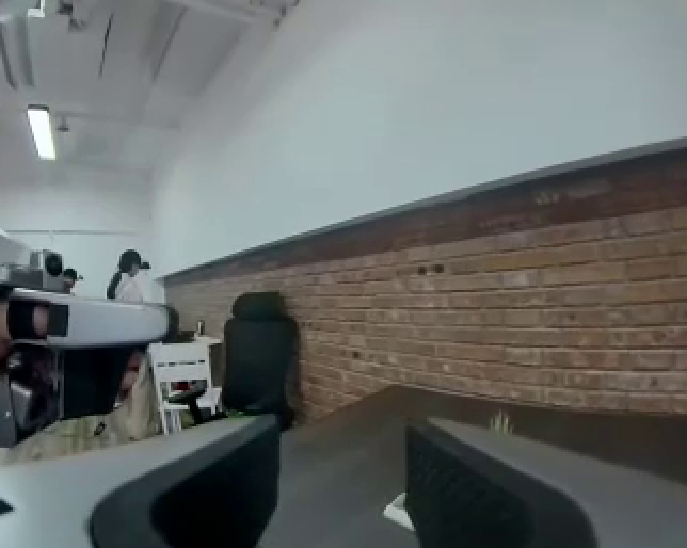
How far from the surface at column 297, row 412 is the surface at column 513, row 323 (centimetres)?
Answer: 142.2 centimetres
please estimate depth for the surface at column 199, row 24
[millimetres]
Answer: 1973 millimetres
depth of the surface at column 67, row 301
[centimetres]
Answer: 15.8 centimetres
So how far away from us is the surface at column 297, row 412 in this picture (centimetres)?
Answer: 187.7 centimetres
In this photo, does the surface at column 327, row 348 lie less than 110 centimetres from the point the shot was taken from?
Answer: no
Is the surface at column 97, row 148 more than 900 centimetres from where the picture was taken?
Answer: no
